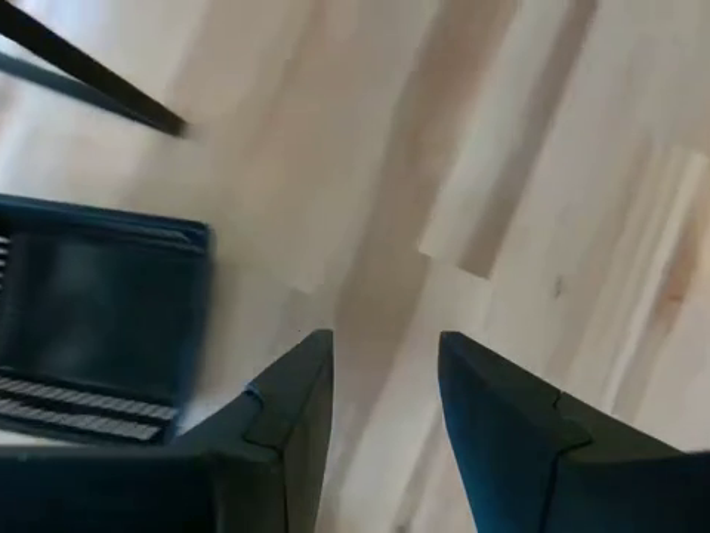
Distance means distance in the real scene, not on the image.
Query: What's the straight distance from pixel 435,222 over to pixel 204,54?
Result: 17.7cm.
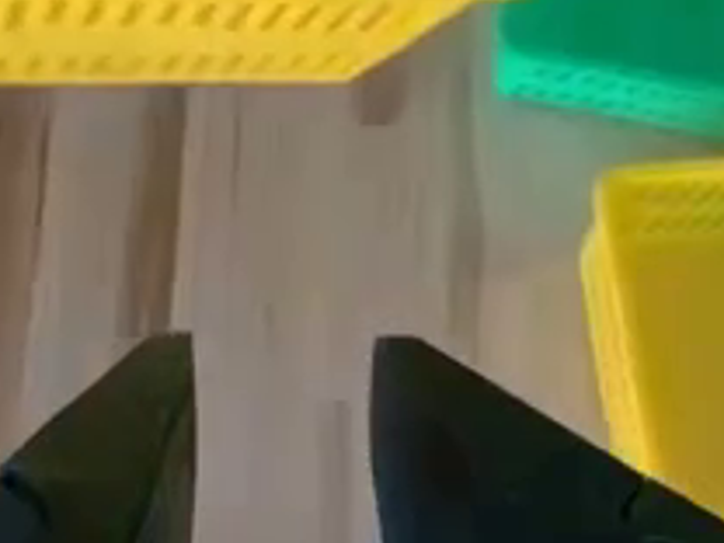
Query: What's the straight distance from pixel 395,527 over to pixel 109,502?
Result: 3.5cm.
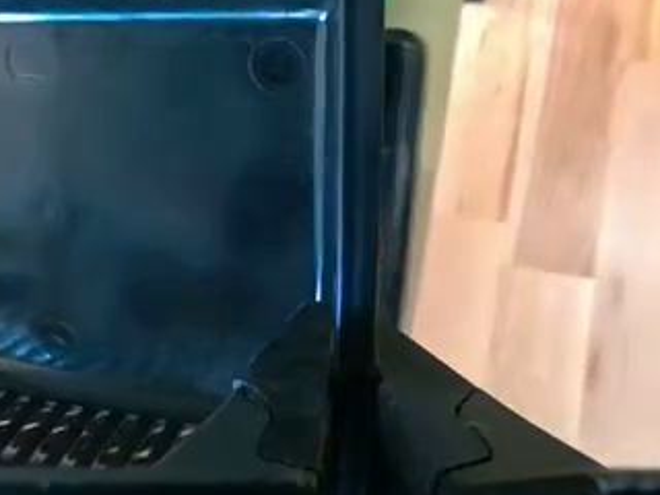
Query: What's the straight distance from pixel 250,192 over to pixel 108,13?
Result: 5.7cm.
